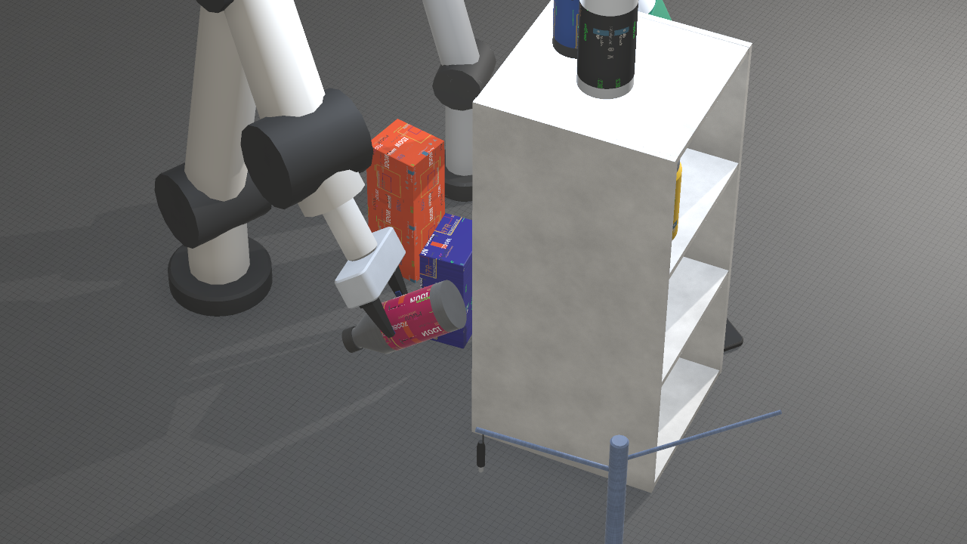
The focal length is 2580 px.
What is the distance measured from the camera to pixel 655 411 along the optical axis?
3131mm

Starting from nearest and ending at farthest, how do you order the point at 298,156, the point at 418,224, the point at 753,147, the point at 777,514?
the point at 298,156
the point at 777,514
the point at 418,224
the point at 753,147

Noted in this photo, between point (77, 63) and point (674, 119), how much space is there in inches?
49.91

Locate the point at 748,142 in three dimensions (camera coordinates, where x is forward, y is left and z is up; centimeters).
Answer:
(374.3, -38.4, 18.8)

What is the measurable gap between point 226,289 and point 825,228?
840mm

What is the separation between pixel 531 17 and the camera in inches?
156.18

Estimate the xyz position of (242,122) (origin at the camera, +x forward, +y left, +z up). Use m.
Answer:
(3.238, 0.302, 0.188)

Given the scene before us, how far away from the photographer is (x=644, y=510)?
10.514ft

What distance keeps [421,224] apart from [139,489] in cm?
53.7

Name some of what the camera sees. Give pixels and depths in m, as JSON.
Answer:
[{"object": "bottle", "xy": [411, 319], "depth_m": 3.067}]

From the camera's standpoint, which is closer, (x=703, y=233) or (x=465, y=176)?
(x=703, y=233)

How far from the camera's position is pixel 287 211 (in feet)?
11.891

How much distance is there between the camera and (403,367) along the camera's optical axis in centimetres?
339.2

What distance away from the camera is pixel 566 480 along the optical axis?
3.241 m

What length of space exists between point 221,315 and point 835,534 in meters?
0.874

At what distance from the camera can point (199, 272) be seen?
135.97 inches

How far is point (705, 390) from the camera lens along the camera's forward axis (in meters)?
3.350

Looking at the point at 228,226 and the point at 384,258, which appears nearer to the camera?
the point at 384,258
